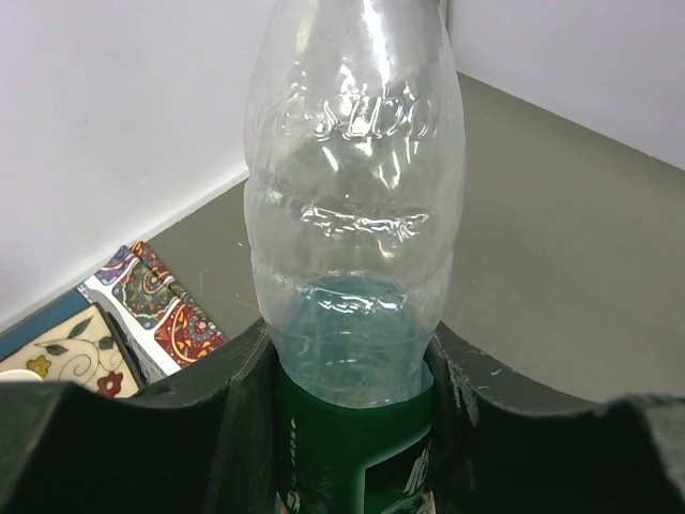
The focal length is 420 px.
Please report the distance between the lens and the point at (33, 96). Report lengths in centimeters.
About 49.2 centimeters

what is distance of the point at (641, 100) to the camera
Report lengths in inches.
About 24.2 inches

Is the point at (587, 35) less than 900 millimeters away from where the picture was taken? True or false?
True

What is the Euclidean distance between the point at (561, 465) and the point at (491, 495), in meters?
About 0.025 meters

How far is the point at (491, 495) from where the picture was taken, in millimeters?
About 66 millimeters

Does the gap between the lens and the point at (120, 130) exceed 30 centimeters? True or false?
True

